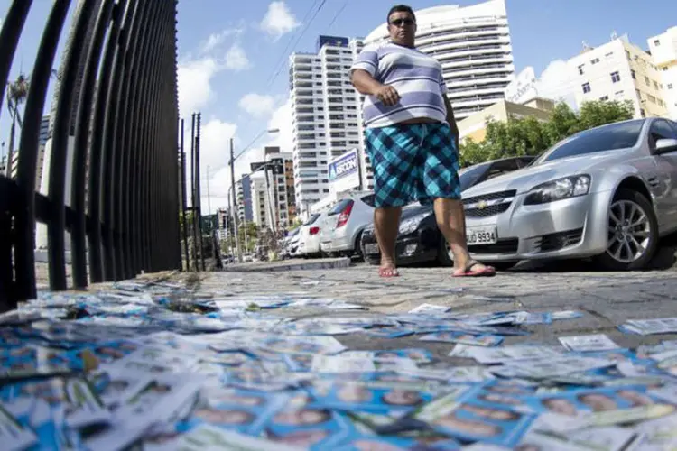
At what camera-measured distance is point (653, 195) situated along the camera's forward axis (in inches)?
155

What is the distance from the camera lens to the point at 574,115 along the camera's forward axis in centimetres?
2883

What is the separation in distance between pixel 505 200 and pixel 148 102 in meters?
3.38

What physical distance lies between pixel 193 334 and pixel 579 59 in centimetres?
7808

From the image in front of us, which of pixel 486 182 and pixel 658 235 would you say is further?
pixel 486 182

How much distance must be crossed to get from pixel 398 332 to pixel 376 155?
2.32m

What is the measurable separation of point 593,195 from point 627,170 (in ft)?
1.62

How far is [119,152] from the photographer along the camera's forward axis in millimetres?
3217

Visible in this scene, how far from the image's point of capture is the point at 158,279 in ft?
12.8

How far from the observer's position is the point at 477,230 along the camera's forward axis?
4293mm

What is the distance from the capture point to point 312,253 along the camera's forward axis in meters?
12.1

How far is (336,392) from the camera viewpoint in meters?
0.81

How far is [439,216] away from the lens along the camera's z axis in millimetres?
3336

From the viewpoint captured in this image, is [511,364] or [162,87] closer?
[511,364]

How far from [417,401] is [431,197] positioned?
272 cm

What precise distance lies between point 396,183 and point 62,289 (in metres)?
2.22

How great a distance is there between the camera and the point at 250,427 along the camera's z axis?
653 millimetres

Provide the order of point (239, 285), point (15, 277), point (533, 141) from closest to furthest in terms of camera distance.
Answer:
1. point (15, 277)
2. point (239, 285)
3. point (533, 141)

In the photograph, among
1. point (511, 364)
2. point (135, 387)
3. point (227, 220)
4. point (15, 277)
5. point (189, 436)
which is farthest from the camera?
point (227, 220)

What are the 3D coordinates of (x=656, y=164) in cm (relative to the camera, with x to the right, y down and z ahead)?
(279, -54, 411)

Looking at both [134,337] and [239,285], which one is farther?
[239,285]

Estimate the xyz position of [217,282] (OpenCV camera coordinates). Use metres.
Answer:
(-1.00, 0.47, 3.84)

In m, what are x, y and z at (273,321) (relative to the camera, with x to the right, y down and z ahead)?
(-0.22, 0.32, 1.57)
